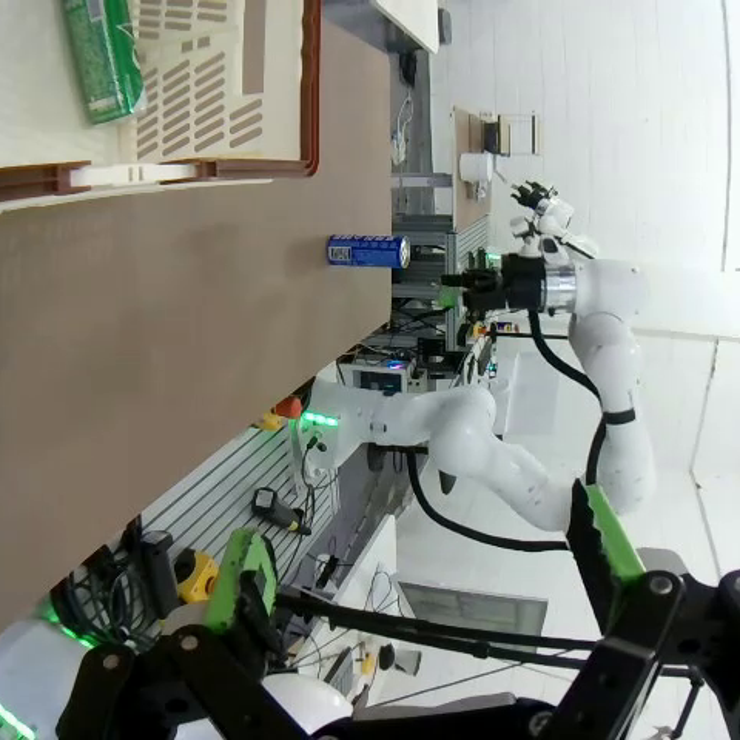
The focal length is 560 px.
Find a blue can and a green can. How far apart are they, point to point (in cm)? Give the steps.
Blue can: pixel (367, 250), depth ≈ 91.4 cm
Green can: pixel (102, 53), depth ≈ 35.1 cm
Gap across the image ≈ 19.7 cm
Depth gap = 91.4 − 35.1 = 56.3 cm
Straight-line distance = √(gap across the image² + depth gap²) = √(19.7² + 56.3²) = 59.6 cm
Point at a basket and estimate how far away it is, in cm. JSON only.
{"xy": [125, 170], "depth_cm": 22.3}
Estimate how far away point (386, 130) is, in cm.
109.2
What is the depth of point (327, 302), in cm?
93.3
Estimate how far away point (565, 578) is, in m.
3.403
